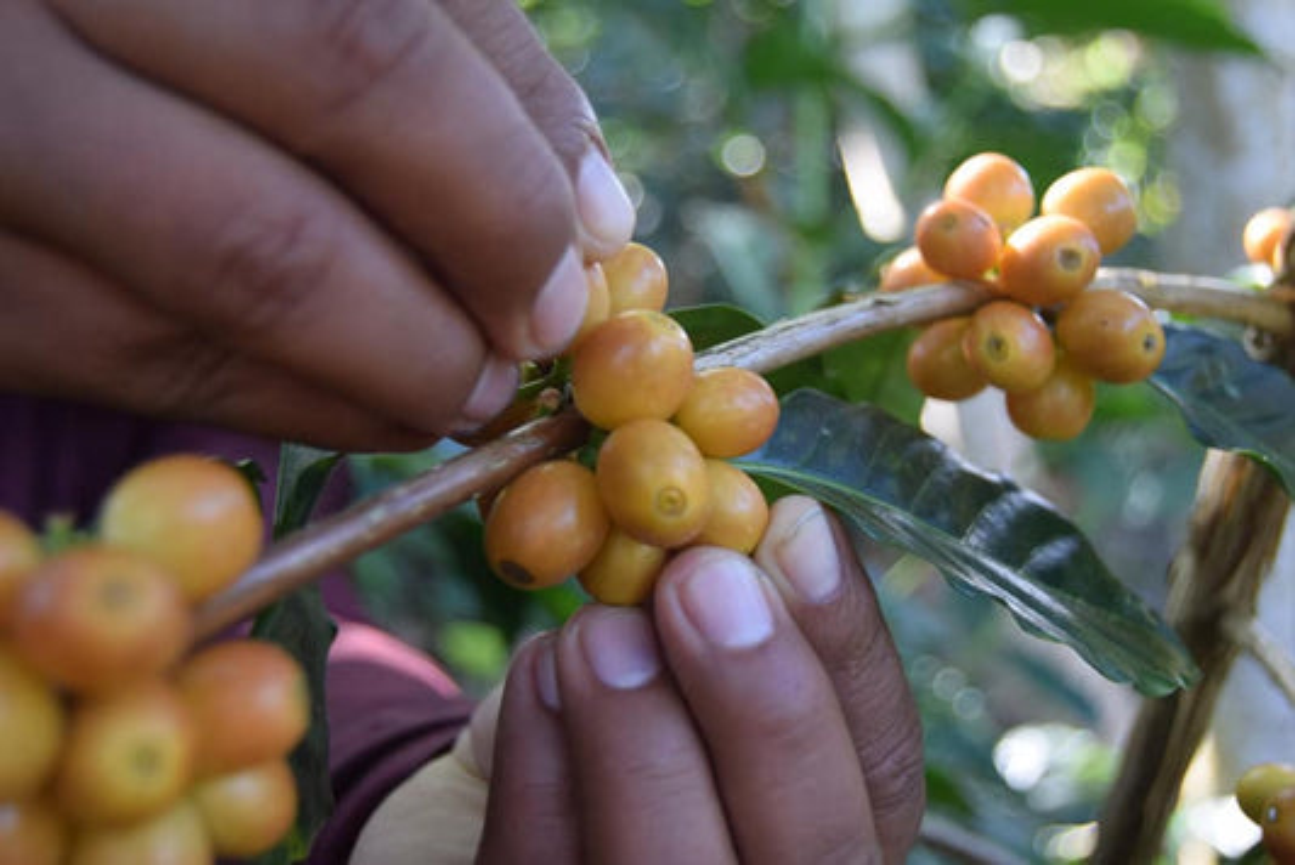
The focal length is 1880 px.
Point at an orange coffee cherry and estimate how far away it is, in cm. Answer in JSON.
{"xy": [100, 618], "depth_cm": 16.5}
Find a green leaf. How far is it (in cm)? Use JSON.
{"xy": [970, 533], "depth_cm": 25.9}
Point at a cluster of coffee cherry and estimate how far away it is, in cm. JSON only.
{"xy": [635, 450], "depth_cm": 21.4}
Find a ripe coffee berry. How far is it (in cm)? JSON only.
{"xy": [545, 526], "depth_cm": 21.6}
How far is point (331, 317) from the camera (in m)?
0.192
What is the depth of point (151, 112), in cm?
18.2
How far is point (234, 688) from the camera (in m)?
0.175
